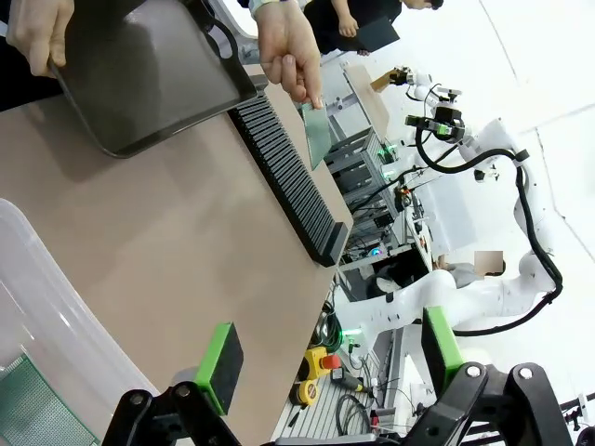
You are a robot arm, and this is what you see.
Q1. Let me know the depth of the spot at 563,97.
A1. About 3042 millimeters

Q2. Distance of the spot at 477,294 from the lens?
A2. About 856 millimeters

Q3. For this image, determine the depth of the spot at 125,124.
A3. About 409 millimeters

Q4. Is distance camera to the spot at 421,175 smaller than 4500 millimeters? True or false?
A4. True

